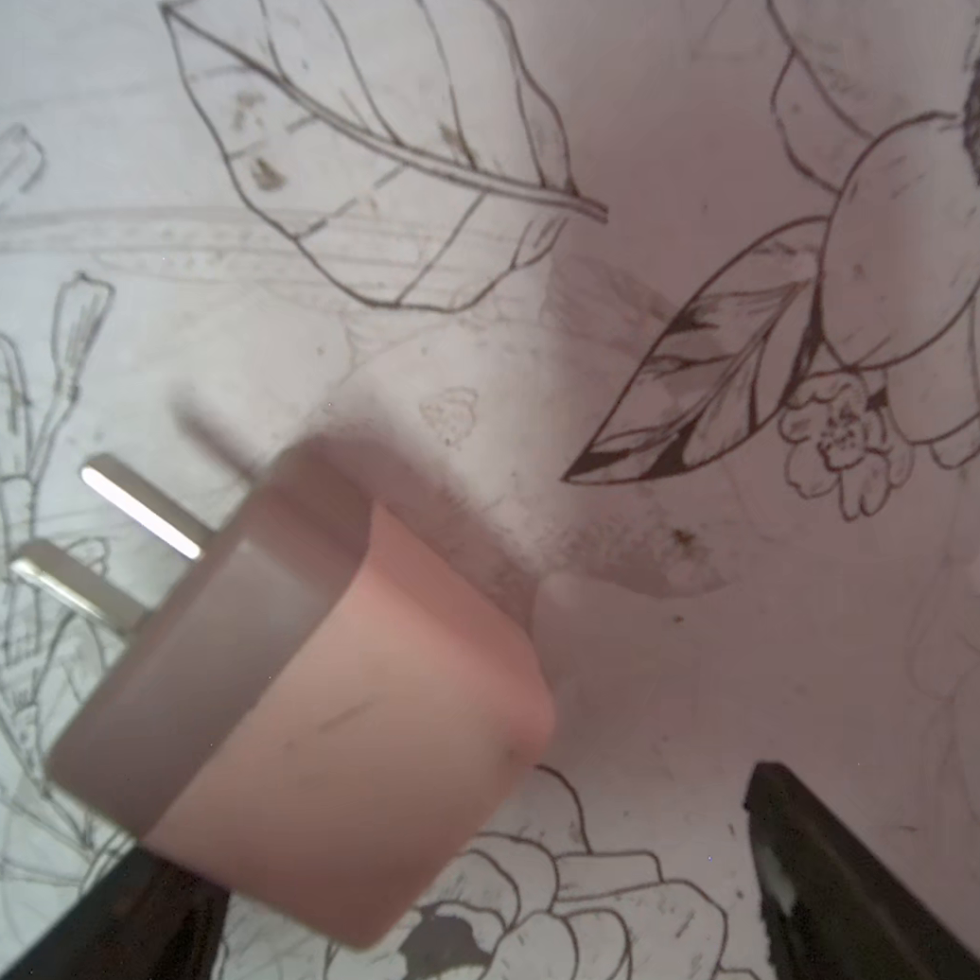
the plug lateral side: left
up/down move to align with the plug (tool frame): 3.2 cm up
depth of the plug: 6.8 cm
